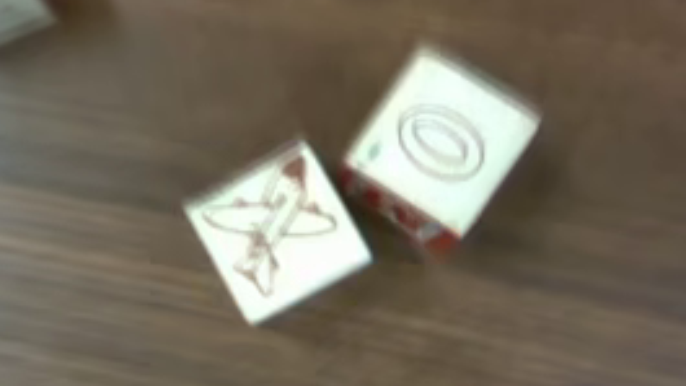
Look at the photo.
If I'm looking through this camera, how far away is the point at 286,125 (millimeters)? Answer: 220
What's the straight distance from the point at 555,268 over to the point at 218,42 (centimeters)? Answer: 10.1
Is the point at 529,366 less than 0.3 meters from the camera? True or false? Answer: True.
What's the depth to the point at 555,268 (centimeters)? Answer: 22.1
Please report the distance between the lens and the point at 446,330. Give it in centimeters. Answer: 21.6
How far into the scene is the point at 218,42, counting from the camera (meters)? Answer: 0.222
